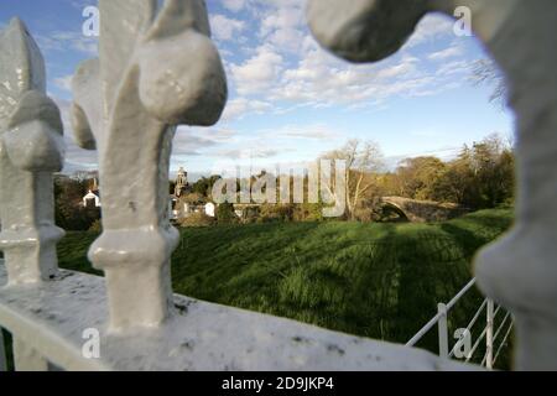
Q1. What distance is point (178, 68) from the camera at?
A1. About 1.20 m

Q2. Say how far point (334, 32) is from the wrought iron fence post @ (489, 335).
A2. About 3.10 m

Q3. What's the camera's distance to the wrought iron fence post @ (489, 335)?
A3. About 3.41 m

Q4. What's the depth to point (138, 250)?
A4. About 1.36 m

